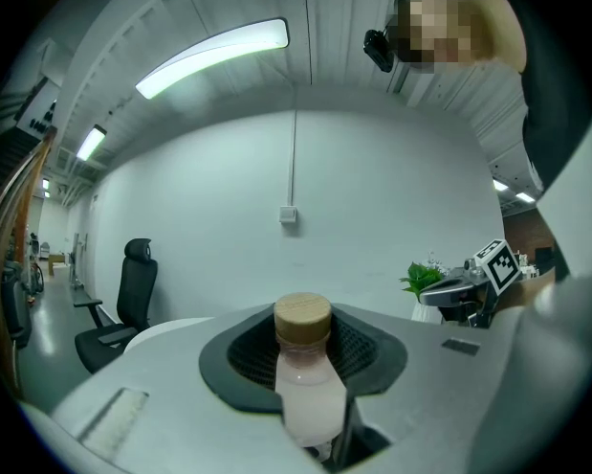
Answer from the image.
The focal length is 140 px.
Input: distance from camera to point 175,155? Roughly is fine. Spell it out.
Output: Ninety-seven centimetres.
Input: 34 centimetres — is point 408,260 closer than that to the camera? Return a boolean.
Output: False
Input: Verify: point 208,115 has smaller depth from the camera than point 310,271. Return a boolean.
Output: False
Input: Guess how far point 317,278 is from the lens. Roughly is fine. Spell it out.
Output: Seventy-three centimetres.
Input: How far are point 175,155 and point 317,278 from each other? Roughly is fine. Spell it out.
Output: One hundred fifty-three centimetres.
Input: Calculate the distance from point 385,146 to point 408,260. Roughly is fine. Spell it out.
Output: Seventy-five centimetres.
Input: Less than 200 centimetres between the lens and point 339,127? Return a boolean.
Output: True
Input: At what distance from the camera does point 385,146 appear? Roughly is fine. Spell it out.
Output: Seventy-seven centimetres.
